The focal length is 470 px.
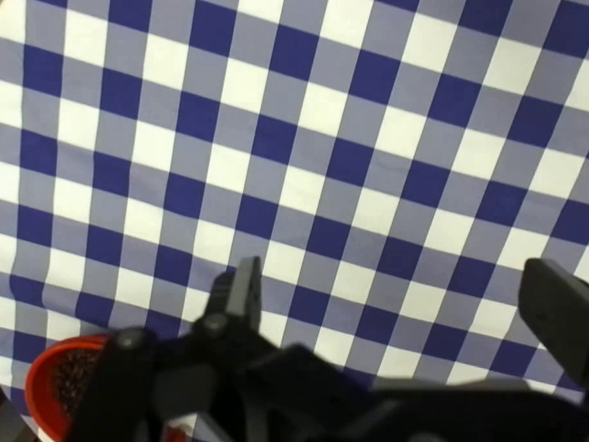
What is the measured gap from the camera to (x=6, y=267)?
555 millimetres

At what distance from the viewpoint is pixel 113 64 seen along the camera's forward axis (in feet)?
1.522

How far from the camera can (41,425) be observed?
1.834 ft

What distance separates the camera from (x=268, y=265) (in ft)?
1.728

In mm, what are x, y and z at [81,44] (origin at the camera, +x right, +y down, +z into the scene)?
(-205, -169, 459)

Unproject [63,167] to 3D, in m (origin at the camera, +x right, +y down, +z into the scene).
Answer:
(-0.245, -0.057, 0.506)

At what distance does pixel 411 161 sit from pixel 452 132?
0.048 meters

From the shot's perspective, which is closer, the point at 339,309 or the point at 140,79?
the point at 140,79

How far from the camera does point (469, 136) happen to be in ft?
1.508

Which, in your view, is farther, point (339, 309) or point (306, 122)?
point (339, 309)

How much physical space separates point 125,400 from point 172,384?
0.069ft

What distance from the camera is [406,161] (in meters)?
0.473

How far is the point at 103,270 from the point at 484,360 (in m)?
0.450

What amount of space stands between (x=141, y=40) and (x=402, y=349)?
0.430 meters

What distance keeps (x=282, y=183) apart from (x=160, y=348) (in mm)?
390

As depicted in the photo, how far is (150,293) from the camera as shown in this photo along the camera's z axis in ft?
1.811

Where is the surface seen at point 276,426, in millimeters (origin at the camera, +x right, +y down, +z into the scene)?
(-4, 43, 99)

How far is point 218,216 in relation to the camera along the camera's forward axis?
1.674 ft

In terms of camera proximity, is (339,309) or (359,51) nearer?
(359,51)

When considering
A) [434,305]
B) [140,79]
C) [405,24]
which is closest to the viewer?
[405,24]

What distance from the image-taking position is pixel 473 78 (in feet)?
1.447

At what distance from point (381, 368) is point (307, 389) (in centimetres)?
50.2

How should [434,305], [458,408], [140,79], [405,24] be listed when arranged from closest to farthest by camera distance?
1. [458,408]
2. [405,24]
3. [140,79]
4. [434,305]
